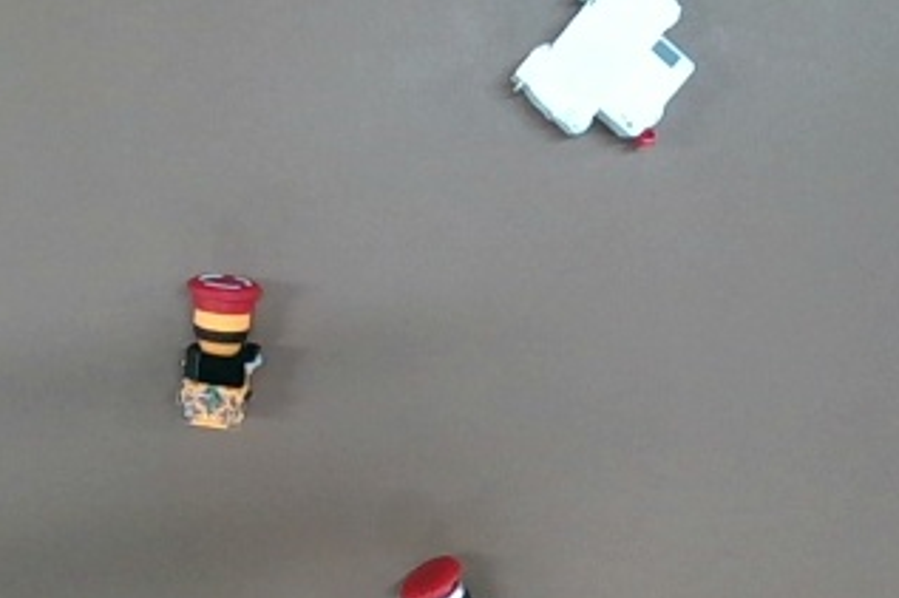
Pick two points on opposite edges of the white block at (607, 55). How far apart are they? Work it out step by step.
Physical span ≈ 6.1 cm
Endpoints: (568, 24), (668, 103)
Apparent span = √((668 − 568)² + (103 − 24)²) = 127 px
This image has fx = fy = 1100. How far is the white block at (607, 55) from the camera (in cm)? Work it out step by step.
Distance from the camera = focal length × physical span ÷ apparent span = 1100 × 6.1 ÷ 127 = 52.8 cm
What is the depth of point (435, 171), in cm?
57.2
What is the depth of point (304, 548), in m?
0.618
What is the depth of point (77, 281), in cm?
58.9
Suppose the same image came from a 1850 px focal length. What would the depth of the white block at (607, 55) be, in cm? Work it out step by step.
Distance from the camera = focal length × physical span ÷ apparent span = 1850 × 6.1 ÷ 127 = 88.9 cm
